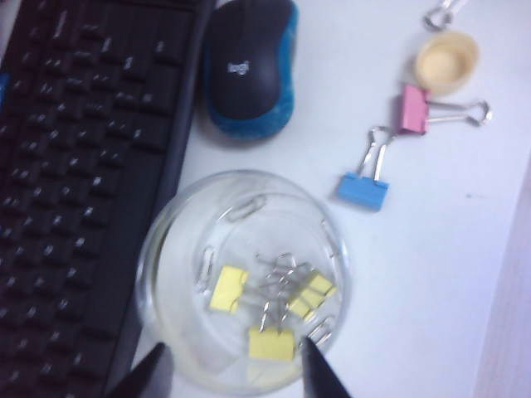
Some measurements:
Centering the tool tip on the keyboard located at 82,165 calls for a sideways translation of 112 mm to the left.
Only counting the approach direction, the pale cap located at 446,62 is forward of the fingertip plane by 162 mm.
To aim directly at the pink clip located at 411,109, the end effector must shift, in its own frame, up.
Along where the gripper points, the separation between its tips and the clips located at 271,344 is 85 mm.
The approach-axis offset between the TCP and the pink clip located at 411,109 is 147 mm.
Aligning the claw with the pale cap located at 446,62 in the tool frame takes 107 mm to the right and 43 mm up.
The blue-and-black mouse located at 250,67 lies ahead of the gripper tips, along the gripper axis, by 155 mm.
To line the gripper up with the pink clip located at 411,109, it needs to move 86 mm to the right.
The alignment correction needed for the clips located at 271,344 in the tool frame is 8 mm to the right and 99 mm down.
